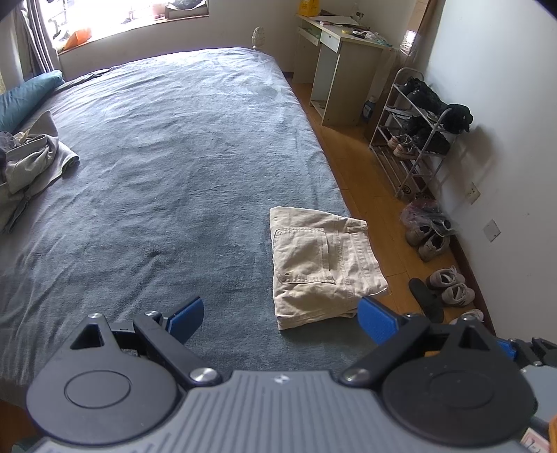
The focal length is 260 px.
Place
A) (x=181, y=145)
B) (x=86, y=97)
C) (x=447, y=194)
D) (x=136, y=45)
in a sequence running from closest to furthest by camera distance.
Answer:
(x=181, y=145) → (x=86, y=97) → (x=447, y=194) → (x=136, y=45)

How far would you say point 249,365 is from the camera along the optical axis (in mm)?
400

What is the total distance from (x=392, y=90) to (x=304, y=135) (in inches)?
35.78

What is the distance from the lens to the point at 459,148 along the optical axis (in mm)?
1065

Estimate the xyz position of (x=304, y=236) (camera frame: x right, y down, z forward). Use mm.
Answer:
(45, -3, 517)

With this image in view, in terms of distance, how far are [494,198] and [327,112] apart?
1.188m

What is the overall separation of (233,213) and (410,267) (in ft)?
3.125

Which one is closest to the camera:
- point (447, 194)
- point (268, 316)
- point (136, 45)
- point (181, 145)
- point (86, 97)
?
point (268, 316)

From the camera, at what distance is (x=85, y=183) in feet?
1.965

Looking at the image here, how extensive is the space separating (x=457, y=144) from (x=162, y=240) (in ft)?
4.549

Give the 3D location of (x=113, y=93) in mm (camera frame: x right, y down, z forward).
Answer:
(-774, -667, 881)

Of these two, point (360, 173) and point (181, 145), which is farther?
point (360, 173)

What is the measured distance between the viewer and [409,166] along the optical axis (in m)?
1.341

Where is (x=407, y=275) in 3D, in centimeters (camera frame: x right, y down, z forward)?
(59.4, 17.6, 112.5)

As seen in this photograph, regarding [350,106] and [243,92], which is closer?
[243,92]

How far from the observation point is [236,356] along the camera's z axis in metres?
0.405

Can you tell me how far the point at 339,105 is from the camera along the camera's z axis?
158.7 centimetres

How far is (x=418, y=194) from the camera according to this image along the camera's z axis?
4.470 ft

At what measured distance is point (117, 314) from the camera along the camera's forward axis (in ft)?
1.347

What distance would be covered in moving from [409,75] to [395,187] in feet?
2.284

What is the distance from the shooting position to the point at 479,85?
0.808 metres

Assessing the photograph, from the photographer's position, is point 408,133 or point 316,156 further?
point 408,133

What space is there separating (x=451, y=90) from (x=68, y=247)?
1.701m
